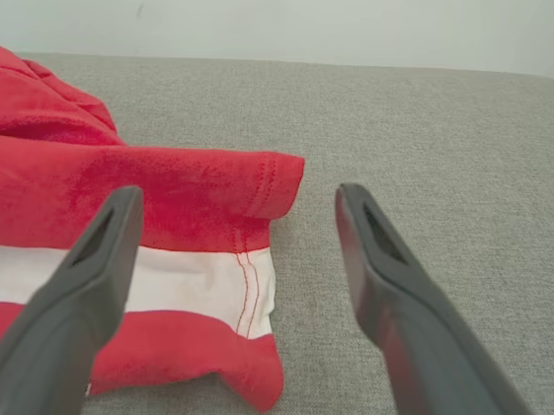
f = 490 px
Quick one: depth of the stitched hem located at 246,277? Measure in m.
0.213
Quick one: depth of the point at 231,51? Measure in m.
0.640
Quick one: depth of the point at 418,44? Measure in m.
0.640
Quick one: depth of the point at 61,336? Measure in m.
0.074
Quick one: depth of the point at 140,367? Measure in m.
0.173
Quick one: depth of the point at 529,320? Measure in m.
0.221
